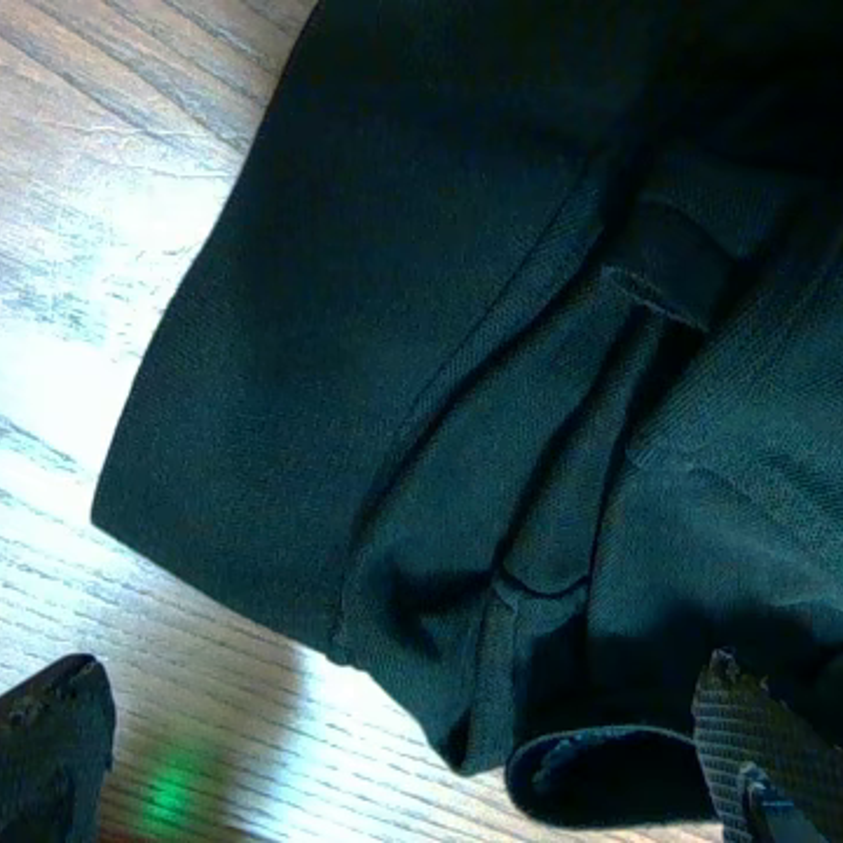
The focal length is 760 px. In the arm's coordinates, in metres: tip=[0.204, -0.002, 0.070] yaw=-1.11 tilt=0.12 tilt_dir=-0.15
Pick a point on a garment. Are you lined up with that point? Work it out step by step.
Garment: at (642, 378)
Spot straight below the gripper: (378, 460)
Error right in the image ≈ 0.052 m
Error up in the image ≈ 0.021 m
Image right, in the arm's axes = (cos(yaw), sin(yaw)) = (cos(-1.11), sin(-1.11)) = (0.445, -0.896)
Image up, in the arm's axes = (-sin(yaw), cos(yaw)) = (0.896, 0.445)
Move = error right × image right + error up × image up = 0.052 × (0.445, -0.896) + 0.021 × (0.896, 0.445) = (0.042, -0.037) m
Target = tip + move = (0.204, -0.002) + (0.042, -0.037) = (0.246, -0.039) m
Length of the move = √(0.042² + (-0.037)²) = 0.056 m
Lined up (within 0.02 m)? 0.056 ≥ 0.02, so no
